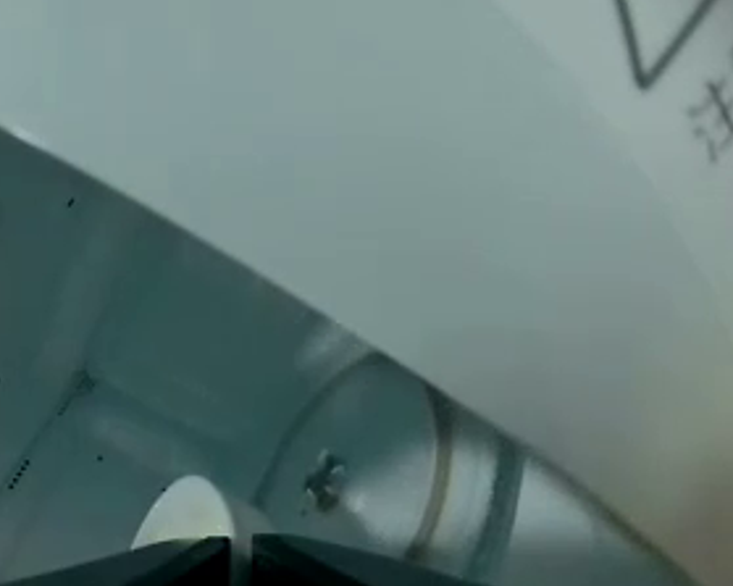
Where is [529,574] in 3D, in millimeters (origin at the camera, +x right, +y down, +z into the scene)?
(56, 83, 108)

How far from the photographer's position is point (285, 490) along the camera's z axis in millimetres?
236

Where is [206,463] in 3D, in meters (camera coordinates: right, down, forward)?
(-0.145, 0.161, 0.331)

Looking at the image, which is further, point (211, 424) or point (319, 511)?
point (211, 424)

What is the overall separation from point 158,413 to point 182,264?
155mm

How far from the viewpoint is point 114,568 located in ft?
0.156

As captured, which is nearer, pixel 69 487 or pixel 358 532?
pixel 358 532

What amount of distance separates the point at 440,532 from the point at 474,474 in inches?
1.00

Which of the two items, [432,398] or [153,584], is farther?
[432,398]

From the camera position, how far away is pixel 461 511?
0.458ft

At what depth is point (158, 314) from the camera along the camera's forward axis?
29.5 centimetres

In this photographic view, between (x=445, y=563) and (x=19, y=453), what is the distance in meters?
0.290

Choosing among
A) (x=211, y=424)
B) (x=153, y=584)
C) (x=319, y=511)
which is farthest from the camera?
(x=211, y=424)

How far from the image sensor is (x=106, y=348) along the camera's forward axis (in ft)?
0.969

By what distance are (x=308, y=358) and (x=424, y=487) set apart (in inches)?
6.79

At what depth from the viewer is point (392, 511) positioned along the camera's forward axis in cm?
16.6

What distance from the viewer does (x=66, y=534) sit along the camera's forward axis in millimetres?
197

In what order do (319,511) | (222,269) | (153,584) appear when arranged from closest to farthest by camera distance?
(153,584)
(319,511)
(222,269)

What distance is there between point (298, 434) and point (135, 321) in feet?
0.549

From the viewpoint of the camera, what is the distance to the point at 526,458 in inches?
5.29

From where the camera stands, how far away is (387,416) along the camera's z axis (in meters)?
0.210

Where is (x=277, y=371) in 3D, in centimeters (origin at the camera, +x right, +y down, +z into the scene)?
(-7.5, 6.8, 33.2)

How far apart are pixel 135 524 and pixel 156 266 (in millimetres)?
211
